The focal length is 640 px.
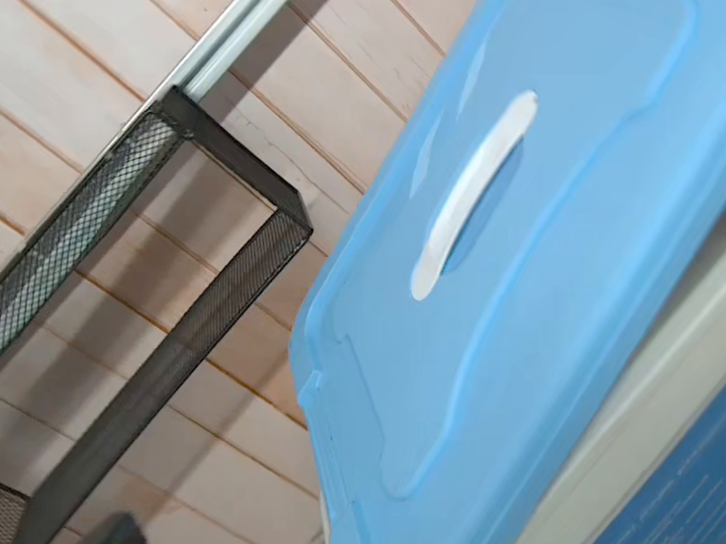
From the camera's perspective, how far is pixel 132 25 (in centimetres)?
54.3

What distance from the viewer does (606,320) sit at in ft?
0.742

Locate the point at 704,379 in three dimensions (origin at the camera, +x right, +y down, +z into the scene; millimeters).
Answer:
(163, 48, 293)

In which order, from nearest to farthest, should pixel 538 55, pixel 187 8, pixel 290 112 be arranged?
pixel 538 55 → pixel 187 8 → pixel 290 112

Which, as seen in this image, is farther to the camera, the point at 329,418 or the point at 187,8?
the point at 187,8

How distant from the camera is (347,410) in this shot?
37.7 centimetres

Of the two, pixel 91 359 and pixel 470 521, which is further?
pixel 91 359

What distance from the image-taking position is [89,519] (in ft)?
2.216

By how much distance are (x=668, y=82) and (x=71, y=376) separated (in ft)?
1.853

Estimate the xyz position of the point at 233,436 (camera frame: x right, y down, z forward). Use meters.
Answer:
(-0.118, 0.143, 0.677)

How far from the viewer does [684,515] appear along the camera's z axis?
1.073 ft

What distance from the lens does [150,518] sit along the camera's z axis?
68.6 centimetres

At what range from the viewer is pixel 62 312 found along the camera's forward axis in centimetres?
61.0

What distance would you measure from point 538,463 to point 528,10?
0.752 ft

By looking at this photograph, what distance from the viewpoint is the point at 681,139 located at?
211 mm

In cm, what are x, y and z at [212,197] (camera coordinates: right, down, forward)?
(-13.1, -6.7, 60.0)

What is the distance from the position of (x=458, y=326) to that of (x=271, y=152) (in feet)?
1.128

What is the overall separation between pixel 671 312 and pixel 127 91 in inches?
18.40

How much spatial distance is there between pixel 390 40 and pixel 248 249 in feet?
0.719

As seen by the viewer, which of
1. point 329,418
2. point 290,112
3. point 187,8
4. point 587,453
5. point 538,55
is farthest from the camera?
point 290,112

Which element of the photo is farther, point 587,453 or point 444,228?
point 444,228

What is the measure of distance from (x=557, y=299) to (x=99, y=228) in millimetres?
324

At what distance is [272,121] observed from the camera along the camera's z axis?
588mm
